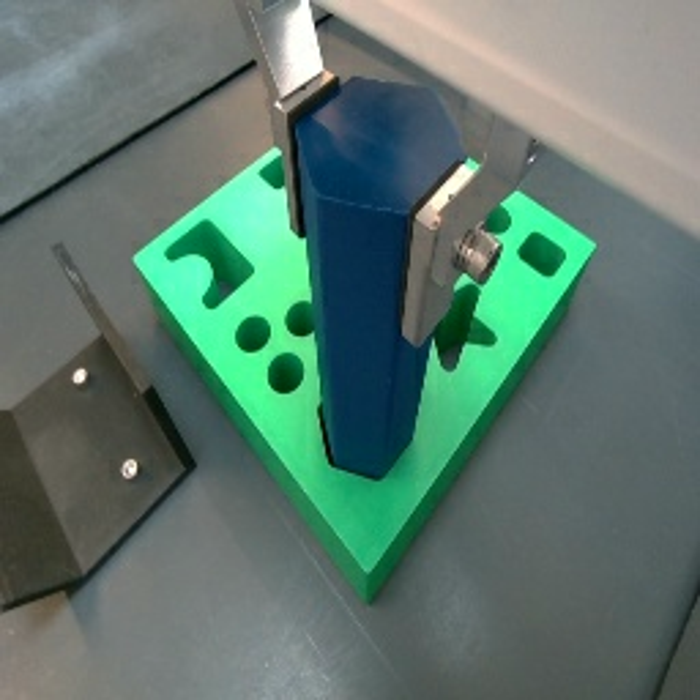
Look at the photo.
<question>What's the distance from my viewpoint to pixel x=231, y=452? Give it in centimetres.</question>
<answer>28.2 cm.</answer>
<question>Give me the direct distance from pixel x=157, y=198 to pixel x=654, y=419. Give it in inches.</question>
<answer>16.8 in.</answer>
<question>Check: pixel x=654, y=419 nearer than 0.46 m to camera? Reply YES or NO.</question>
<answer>YES.</answer>
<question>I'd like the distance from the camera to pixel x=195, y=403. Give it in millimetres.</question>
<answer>300 mm.</answer>
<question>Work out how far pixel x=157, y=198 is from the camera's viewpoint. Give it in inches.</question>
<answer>15.9 in.</answer>
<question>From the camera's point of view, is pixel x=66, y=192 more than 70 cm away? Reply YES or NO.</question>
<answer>NO.</answer>
